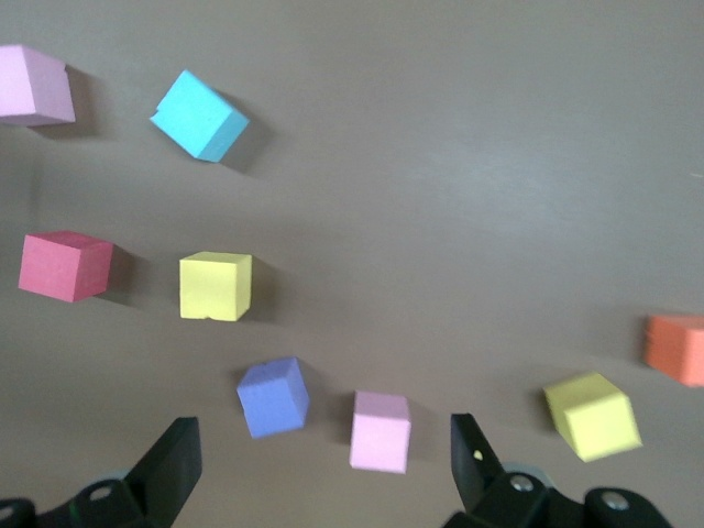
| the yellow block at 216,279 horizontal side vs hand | left |
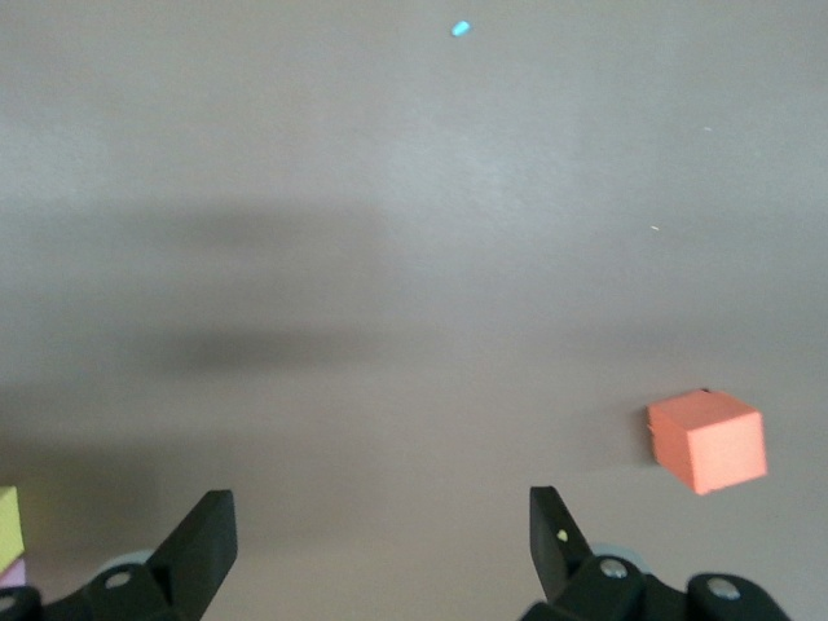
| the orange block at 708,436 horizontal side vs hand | right |
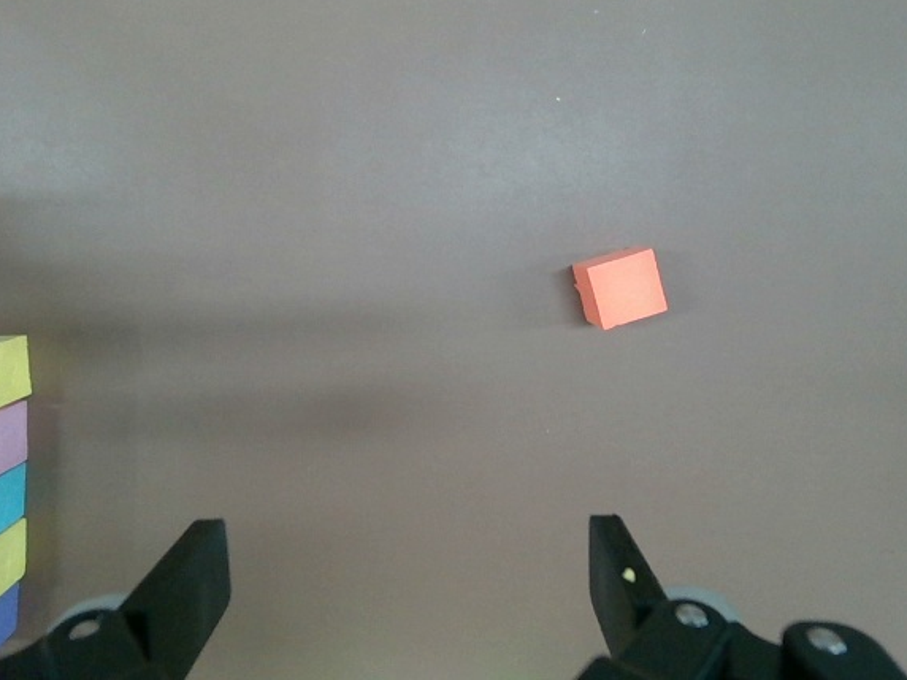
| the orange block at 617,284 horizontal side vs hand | right |
